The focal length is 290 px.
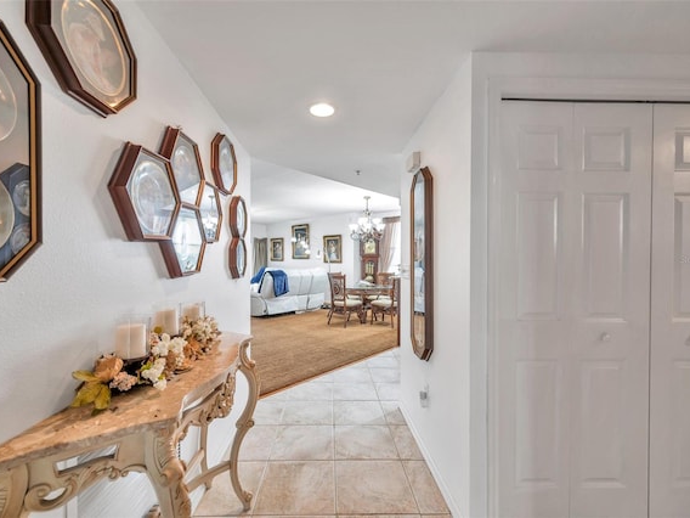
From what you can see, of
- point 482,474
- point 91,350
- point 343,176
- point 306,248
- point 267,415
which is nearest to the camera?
point 91,350

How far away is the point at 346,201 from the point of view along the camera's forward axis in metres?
6.24

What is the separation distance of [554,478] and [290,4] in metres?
2.29

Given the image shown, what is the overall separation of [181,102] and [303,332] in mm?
4174

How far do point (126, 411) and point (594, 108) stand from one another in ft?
7.03

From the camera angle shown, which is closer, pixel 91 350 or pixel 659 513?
pixel 91 350

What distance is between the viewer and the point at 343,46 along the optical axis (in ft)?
4.21

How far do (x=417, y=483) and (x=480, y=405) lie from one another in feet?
2.45

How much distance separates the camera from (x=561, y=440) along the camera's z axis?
1.39 m

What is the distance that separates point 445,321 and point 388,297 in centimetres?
451

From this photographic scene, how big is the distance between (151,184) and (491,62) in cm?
155

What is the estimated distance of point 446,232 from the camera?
1.64 metres

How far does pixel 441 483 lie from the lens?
64.6 inches

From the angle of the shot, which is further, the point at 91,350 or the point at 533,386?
the point at 533,386

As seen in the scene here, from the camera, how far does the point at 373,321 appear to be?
5891 mm

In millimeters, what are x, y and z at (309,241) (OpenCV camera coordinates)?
(-1107, -525, 8680)

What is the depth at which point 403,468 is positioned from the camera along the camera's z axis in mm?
1814

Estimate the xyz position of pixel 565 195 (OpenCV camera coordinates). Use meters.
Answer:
(1.00, -0.29, 1.38)

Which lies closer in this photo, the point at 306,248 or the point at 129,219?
the point at 129,219

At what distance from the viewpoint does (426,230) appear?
1.83 m

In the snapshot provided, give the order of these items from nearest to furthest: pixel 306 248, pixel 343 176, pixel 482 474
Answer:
1. pixel 482 474
2. pixel 343 176
3. pixel 306 248

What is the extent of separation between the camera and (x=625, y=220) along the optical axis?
140 centimetres

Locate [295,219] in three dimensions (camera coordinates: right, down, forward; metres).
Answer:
(-1.56, -1.22, 8.94)
